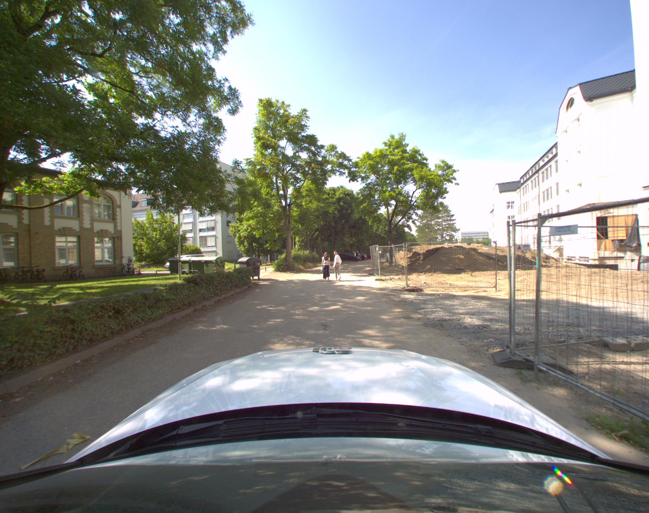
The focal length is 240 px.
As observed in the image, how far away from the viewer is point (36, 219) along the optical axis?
16452 mm

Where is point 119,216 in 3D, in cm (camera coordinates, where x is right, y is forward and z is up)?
(-1792, 2079, 324)

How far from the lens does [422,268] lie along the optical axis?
2007cm

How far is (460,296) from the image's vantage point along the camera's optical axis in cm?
869

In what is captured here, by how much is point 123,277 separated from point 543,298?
2295cm

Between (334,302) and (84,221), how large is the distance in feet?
73.4

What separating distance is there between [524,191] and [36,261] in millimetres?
83209

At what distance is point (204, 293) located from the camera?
7573 mm

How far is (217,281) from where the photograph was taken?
8392mm

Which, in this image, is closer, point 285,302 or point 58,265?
point 285,302

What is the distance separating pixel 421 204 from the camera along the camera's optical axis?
1785cm

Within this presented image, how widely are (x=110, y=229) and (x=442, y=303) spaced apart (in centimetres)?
2540

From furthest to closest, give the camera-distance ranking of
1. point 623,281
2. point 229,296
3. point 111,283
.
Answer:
point 111,283
point 623,281
point 229,296

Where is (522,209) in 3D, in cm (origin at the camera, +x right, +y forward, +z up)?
(5016, 6310, 1176)

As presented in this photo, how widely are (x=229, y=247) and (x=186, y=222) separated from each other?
11.0 m

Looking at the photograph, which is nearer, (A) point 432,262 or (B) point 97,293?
(B) point 97,293

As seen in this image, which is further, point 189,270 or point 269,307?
point 189,270

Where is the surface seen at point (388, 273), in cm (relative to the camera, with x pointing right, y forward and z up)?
(420, 1715, -129)

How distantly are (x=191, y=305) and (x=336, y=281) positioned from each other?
8307 mm

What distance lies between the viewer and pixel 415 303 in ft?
25.1

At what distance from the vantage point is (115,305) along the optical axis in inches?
172

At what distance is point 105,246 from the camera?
20482 mm

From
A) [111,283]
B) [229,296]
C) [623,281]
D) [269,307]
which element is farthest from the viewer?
[111,283]
